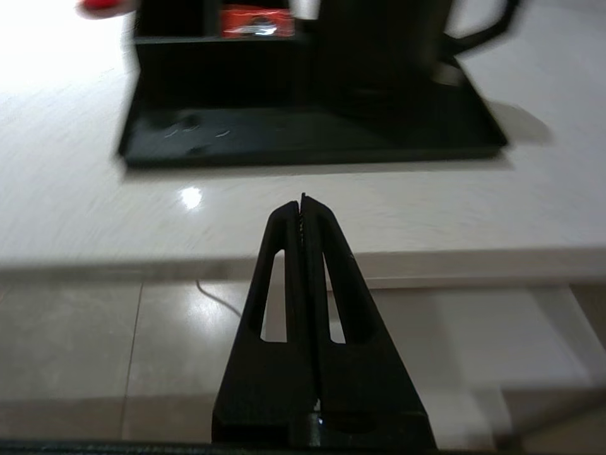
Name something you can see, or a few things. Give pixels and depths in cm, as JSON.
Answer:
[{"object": "black tray", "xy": [304, 135], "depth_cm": 38.9}]

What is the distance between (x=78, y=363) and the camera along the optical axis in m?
1.024

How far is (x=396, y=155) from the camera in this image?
371 mm

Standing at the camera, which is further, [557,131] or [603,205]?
[557,131]

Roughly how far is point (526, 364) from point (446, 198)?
545 mm

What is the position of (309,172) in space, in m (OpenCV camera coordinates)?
(0.005, -0.049, 0.363)

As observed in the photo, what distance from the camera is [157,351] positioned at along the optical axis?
42.62 inches

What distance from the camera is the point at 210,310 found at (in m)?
1.152

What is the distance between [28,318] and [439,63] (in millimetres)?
1213

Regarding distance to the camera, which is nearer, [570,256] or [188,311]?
[570,256]

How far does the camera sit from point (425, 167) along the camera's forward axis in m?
0.381

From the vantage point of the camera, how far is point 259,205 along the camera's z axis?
1.097 feet

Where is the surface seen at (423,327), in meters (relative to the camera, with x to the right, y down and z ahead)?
(0.228, 0.190, 0.798)

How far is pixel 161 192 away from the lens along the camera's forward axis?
0.334 m

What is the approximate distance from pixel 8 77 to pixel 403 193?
0.421 m

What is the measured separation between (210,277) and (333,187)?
129mm

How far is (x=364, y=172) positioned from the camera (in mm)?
369
